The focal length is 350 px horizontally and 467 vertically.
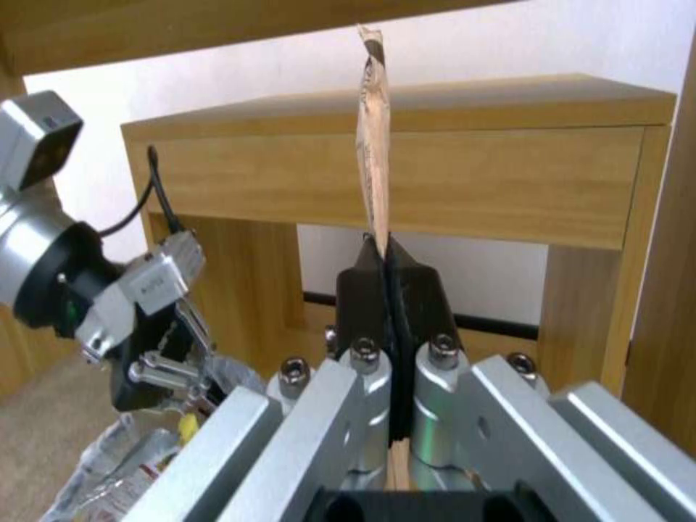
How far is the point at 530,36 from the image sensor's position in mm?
678

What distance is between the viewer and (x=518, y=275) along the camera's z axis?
32.39 inches

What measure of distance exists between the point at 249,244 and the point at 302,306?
247mm

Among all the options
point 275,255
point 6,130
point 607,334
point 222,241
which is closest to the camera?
point 6,130

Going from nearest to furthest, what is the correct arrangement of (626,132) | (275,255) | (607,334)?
(626,132) → (607,334) → (275,255)

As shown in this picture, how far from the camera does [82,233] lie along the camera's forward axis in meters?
0.26

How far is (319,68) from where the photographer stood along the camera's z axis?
830 millimetres

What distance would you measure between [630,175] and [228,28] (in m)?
0.58

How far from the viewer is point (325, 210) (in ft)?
1.25

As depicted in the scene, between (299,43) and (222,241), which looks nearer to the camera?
(222,241)

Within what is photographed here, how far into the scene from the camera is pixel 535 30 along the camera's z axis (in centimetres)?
67.2

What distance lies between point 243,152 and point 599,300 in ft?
1.27

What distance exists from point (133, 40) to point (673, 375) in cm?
91.0

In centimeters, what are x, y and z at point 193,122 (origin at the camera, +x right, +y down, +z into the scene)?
(-18.4, -12.3, 40.9)

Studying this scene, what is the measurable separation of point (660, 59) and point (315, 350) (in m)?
0.78

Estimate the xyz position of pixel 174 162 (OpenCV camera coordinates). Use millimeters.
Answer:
(-219, -93, 431)

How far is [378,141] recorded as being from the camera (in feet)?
0.40

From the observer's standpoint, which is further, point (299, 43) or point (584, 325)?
point (299, 43)

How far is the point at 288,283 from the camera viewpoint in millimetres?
821

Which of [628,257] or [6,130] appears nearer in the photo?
[6,130]

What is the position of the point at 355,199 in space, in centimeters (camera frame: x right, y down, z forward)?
(0.5, -4.8, 36.5)

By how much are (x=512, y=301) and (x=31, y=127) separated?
874 millimetres

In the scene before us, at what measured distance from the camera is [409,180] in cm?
33.8
